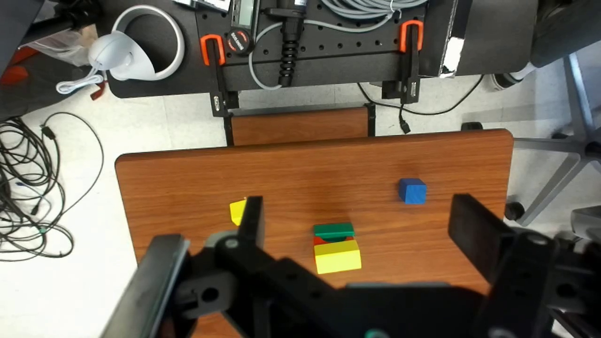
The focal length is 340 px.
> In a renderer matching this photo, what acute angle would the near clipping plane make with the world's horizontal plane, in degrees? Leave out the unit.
17
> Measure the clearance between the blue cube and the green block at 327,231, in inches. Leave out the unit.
3.4
